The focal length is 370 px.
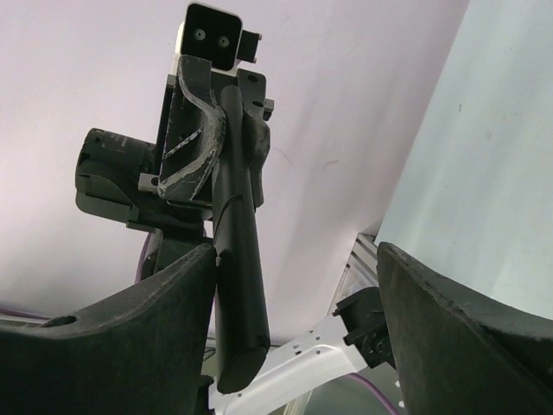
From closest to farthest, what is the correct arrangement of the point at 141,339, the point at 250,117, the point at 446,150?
1. the point at 141,339
2. the point at 250,117
3. the point at 446,150

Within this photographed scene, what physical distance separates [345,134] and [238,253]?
1.985 ft

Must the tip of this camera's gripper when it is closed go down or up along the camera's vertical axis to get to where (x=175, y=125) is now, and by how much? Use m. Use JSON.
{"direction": "up", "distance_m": 0.070}

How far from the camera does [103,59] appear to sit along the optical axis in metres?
0.593

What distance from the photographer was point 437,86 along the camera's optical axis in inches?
25.26

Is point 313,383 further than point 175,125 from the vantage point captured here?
Yes

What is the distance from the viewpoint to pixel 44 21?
0.565 m

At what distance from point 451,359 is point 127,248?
68.6cm

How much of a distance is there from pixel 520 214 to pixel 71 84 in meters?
0.666

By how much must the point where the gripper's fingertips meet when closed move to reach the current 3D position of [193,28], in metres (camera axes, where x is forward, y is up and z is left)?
(0.129, 0.150, 0.070)

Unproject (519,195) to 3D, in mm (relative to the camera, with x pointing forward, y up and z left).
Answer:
(433, 14, -297)

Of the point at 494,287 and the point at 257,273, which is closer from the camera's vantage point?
the point at 257,273

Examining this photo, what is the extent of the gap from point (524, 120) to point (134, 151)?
459mm

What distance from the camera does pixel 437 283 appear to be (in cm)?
9.8

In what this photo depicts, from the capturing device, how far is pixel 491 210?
0.468 meters

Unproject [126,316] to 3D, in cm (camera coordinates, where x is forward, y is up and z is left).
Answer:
(8.0, -2.3, 3.1)

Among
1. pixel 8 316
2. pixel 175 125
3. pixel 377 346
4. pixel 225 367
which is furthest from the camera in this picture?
pixel 8 316

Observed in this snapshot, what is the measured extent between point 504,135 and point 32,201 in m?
0.731

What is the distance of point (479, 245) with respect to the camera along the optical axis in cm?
47.1

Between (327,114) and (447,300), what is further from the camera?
(327,114)

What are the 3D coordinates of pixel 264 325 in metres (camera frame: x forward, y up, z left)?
(0.122, -0.039, 0.004)

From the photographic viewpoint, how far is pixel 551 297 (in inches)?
14.47

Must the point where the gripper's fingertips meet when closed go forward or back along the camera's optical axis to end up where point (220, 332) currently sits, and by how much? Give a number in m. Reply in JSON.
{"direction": "back", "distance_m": 0.023}

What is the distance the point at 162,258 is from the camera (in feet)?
1.061

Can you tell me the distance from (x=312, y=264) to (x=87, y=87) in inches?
20.28

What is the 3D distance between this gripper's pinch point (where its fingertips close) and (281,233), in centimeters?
59.2

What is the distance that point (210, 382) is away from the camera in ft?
1.537
